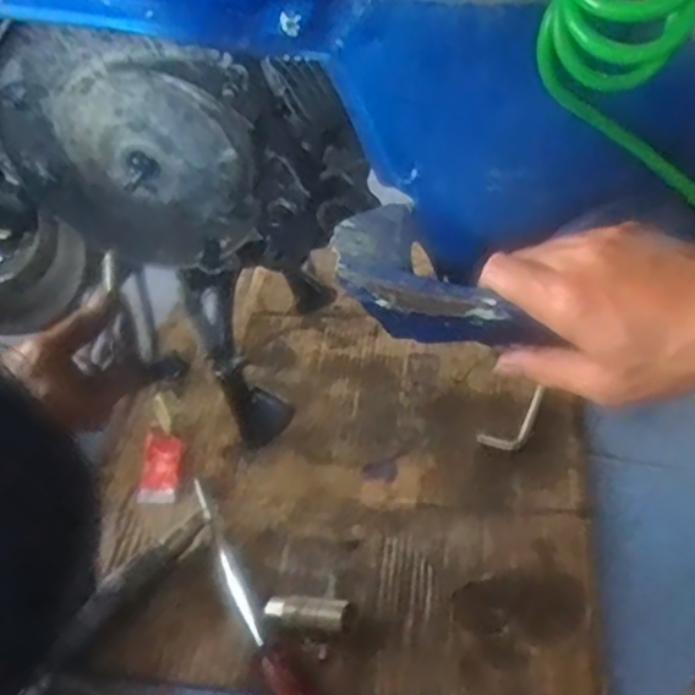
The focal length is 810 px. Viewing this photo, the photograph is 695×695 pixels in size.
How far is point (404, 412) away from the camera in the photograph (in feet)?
2.491

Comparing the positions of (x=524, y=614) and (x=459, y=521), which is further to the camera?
(x=459, y=521)

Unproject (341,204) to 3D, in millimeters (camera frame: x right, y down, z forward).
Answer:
(-4, -100, 568)

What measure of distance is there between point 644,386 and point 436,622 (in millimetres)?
299

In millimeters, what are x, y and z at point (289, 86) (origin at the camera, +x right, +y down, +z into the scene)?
(-37, -168, 525)

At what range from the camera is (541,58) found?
416mm

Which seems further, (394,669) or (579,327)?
(394,669)

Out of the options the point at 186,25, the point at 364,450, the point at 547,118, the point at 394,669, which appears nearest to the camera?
the point at 186,25

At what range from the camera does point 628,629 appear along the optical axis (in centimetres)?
59.1

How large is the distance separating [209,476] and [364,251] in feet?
1.199

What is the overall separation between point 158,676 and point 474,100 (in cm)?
46.3

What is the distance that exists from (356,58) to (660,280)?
185 millimetres

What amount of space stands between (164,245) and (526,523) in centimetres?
36.1

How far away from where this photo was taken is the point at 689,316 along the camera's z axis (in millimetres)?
365

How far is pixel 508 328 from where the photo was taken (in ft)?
1.388

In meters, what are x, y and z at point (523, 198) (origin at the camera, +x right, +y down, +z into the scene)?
(0.101, -0.085, 0.465)

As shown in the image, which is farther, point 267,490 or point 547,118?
point 267,490

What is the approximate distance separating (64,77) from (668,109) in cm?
35.4

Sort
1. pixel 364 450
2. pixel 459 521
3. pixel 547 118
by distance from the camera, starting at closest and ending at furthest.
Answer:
1. pixel 547 118
2. pixel 459 521
3. pixel 364 450

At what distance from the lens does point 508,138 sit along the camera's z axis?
446 mm

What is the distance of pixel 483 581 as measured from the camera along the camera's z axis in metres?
0.619

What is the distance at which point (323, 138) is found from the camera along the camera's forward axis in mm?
559

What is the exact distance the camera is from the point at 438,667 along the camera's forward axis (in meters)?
0.572
